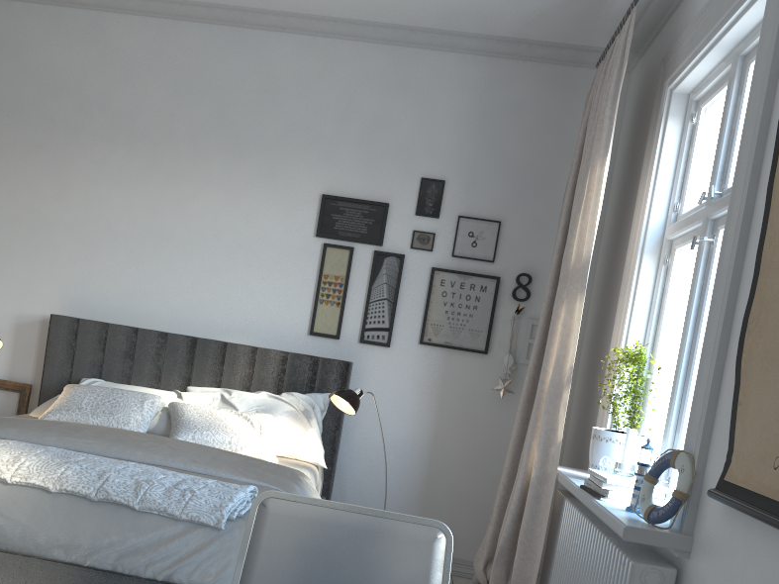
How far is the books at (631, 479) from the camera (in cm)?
301.0
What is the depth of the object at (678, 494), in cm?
252.3
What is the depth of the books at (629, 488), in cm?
301.6
